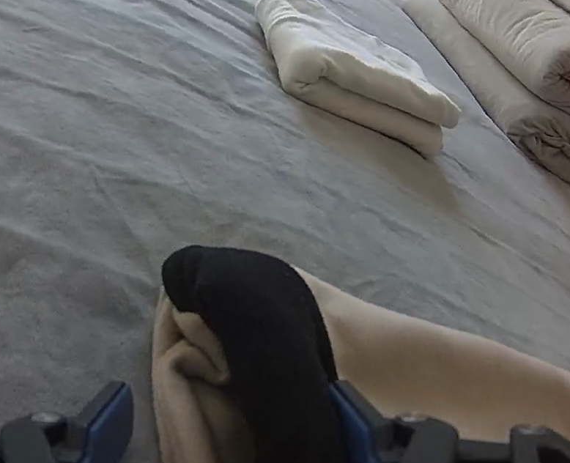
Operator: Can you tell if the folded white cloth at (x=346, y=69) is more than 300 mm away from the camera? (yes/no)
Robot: yes
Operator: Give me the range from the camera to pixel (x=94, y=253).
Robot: 204 mm
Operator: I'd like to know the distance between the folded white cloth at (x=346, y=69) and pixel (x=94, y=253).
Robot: 306 mm
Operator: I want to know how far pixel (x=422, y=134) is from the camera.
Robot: 503 mm
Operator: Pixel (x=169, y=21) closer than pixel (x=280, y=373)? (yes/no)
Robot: no
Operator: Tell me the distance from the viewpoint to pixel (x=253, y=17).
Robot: 542 mm
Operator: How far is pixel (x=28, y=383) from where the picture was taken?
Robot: 150 mm
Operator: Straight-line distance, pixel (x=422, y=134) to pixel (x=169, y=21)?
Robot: 250 mm
